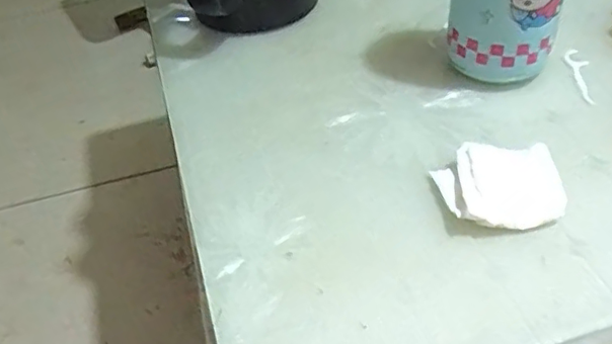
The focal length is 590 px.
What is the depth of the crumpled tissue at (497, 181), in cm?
38.9
